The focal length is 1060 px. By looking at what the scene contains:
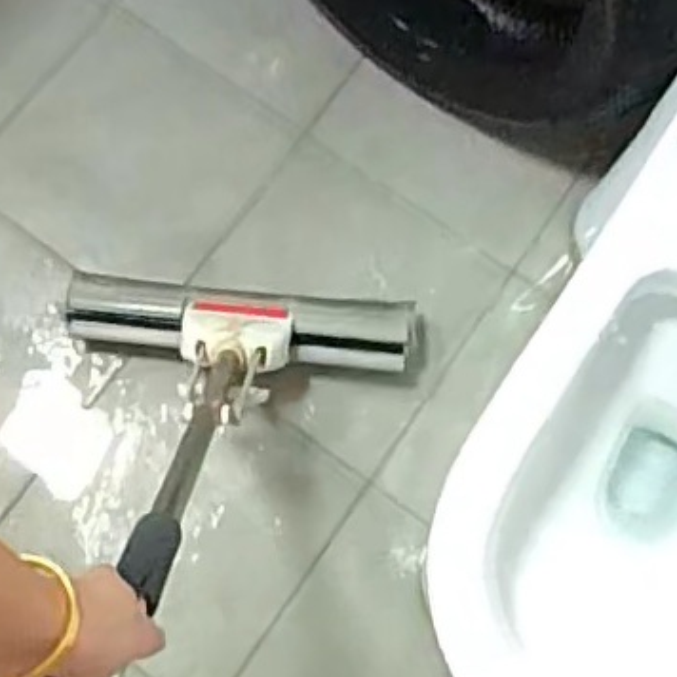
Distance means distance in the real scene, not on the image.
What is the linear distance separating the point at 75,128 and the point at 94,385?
1.149 ft

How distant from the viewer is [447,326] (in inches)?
53.01

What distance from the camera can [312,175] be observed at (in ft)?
4.487

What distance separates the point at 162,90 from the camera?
1.389 metres

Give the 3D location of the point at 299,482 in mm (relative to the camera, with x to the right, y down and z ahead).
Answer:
(-46, 164, 1240)

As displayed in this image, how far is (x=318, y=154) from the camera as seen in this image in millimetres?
1367

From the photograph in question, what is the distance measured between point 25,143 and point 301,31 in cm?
40.0

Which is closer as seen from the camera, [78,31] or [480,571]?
[480,571]

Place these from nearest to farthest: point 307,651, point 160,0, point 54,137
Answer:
1. point 307,651
2. point 54,137
3. point 160,0

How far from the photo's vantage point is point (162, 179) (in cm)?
135.9

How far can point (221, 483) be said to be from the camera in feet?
4.057

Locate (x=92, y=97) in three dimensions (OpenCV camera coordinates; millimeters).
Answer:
(-326, -318, 1372)

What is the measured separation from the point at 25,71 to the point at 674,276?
0.932 meters

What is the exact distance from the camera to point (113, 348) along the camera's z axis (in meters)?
1.262

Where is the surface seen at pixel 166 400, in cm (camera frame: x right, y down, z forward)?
(-20.4, 7.2, 125.7)

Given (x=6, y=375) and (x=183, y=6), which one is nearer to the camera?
(x=6, y=375)

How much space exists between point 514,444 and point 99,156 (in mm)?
728

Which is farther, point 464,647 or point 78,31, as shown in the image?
point 78,31

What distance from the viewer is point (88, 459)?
1257 millimetres

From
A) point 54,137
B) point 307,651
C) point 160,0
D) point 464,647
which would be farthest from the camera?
point 160,0

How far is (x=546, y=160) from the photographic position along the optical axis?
1334 millimetres

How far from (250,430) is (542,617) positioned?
45.9 cm

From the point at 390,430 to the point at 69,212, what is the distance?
1.615ft
